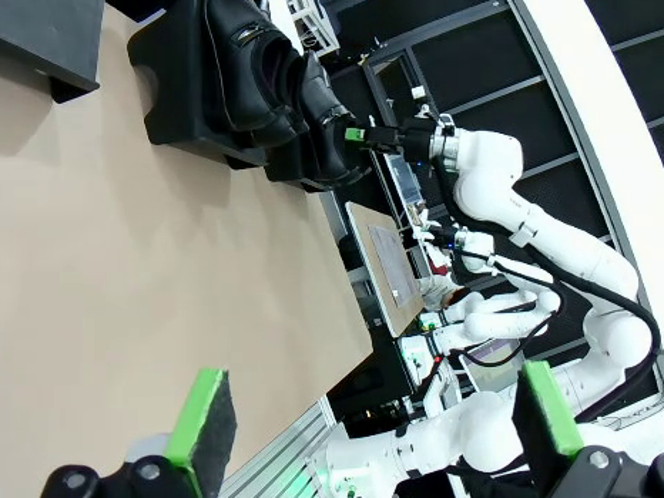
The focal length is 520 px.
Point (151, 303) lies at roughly 0.50 m from the camera.
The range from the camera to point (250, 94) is 0.61 m.
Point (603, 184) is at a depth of 4.19 m.
